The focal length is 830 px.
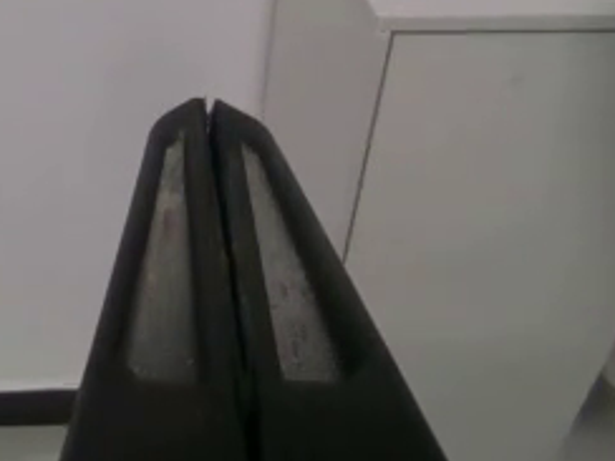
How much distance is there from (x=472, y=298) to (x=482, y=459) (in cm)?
23.1

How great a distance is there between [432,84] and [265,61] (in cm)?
31.6

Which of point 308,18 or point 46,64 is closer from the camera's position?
point 308,18

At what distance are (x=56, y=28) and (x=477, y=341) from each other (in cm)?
43.0

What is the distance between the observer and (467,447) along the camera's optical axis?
0.766 metres

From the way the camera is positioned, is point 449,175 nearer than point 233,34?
Yes

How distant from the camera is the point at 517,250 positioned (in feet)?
1.956

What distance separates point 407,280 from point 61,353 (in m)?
0.555

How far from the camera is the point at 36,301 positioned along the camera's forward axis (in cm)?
92.2

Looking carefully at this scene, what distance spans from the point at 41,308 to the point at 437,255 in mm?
529

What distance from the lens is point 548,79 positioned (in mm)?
499

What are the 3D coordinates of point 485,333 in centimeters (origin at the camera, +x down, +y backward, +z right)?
(7.4, -65.3, 12.5)

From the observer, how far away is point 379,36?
45.7 centimetres

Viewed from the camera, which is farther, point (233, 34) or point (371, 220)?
point (233, 34)

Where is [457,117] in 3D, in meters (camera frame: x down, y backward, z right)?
(-0.066, -0.501, 0.083)

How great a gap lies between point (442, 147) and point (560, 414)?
345 mm

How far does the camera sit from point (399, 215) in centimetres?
54.3

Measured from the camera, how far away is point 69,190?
0.823 metres

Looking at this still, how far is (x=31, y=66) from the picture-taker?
2.358ft

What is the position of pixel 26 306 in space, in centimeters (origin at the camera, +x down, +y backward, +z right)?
(8.9, -92.6, -32.3)

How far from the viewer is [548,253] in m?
0.606
